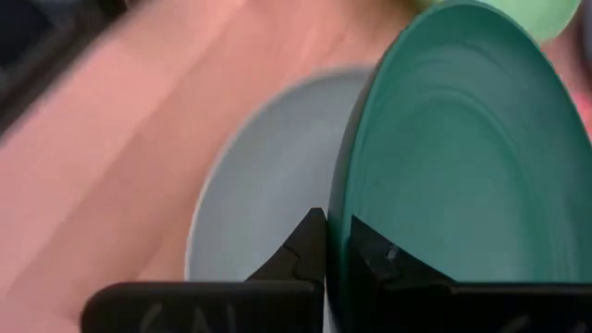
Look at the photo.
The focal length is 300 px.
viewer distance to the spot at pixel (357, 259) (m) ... 0.07
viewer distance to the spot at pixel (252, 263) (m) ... 0.16
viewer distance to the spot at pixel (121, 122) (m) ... 0.17
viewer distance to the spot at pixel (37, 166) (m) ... 0.15
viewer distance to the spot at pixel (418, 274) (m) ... 0.06
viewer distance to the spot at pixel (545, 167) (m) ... 0.17
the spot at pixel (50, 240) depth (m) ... 0.15
